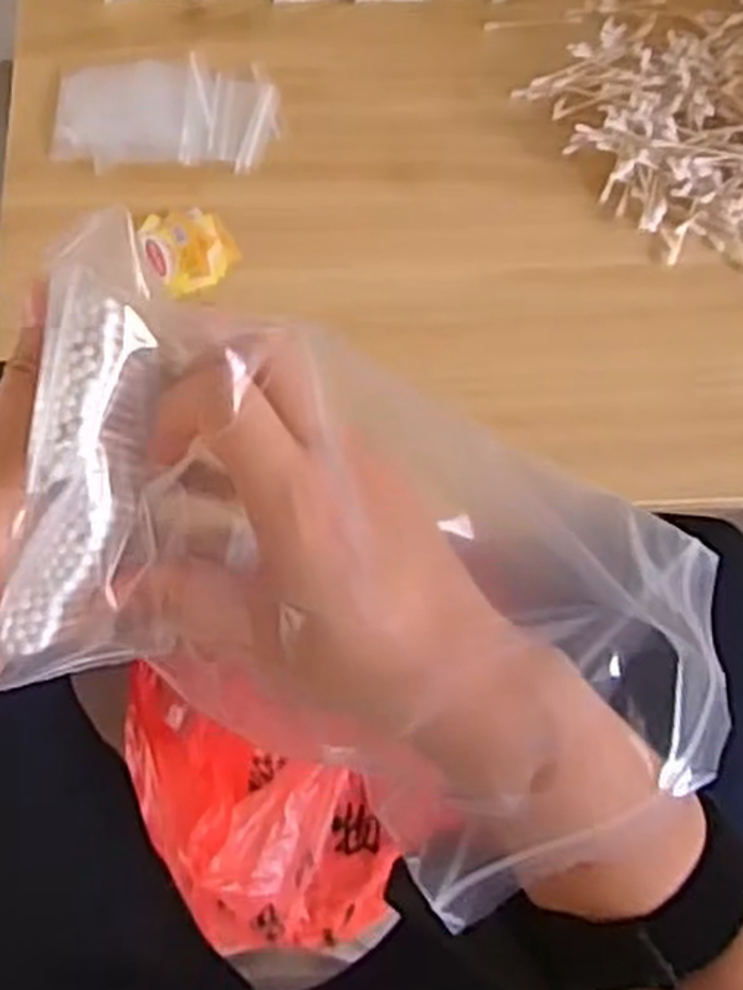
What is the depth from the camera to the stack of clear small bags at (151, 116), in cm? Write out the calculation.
Edges: (54, 112), (278, 116)
Physical size across the view ≈ 15.6 cm
Apparent size = √((278 − 54)² + (116 − 112)²) = 224 px
Focal length ≈ 1050 px
Depth = focal length × physical size / apparent size = 1050 × 15.6 / 224 = 73.1 cm
